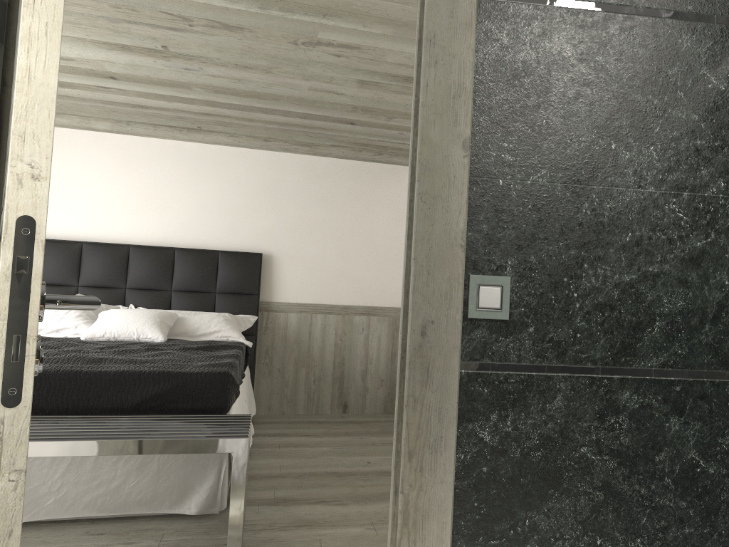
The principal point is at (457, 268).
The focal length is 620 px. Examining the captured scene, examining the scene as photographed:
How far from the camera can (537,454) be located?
6.08 feet

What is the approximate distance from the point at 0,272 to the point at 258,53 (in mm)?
3547

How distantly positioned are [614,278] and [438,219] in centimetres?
57

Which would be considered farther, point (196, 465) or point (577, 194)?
point (196, 465)

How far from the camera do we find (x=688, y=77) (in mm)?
1963

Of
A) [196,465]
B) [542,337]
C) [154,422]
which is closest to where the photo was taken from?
[542,337]

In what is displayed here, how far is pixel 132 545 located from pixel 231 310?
10.8 ft

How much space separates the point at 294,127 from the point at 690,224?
15.2 feet

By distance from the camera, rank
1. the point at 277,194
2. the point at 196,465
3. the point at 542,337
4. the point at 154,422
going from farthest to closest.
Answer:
the point at 277,194
the point at 196,465
the point at 154,422
the point at 542,337

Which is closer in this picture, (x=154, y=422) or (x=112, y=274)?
(x=154, y=422)

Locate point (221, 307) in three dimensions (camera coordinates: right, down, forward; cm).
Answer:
(-232, 38, 609)

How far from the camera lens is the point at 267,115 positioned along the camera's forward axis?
5.48 metres

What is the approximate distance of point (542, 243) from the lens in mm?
1881

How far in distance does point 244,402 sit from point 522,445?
11.5ft

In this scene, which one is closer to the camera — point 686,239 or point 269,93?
point 686,239

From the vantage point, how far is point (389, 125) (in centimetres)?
560

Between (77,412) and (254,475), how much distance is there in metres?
1.29

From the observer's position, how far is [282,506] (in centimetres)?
365

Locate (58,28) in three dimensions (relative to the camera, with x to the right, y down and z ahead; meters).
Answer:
(-0.58, -0.35, 0.91)

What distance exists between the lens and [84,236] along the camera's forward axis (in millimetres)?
5899

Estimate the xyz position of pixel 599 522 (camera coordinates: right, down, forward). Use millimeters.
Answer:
(423, 760, 1866)

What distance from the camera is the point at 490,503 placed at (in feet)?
6.00

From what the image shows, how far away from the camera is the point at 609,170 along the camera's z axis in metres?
1.92
